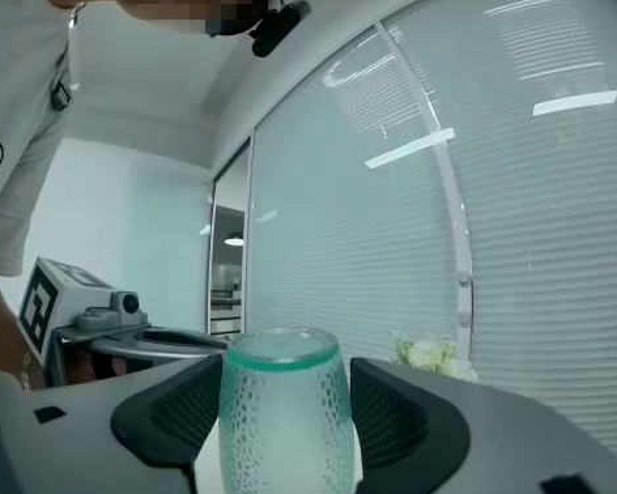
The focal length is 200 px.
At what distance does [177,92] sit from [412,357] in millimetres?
3158

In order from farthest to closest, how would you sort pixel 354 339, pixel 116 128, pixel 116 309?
pixel 116 128
pixel 354 339
pixel 116 309

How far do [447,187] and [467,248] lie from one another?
0.17 m

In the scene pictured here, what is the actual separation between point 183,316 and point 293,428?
206.8 centimetres

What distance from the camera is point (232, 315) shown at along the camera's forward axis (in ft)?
7.09

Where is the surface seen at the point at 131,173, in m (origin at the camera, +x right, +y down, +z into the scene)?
(-1.733, -0.778, 1.472)

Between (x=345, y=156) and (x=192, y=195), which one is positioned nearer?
(x=345, y=156)

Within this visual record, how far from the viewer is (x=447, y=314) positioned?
0.46 metres

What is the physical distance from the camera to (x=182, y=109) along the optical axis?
192.2 cm

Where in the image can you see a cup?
(281, 455)

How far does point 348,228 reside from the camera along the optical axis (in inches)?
28.54

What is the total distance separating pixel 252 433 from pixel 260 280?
105.0cm

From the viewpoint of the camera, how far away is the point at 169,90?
1.77 meters

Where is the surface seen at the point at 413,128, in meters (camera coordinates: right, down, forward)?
(0.354, -0.391, 0.581)

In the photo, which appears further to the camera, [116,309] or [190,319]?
[190,319]

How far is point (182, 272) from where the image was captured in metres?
1.70

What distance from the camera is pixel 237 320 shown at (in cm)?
223.3

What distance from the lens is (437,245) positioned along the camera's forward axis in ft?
1.67
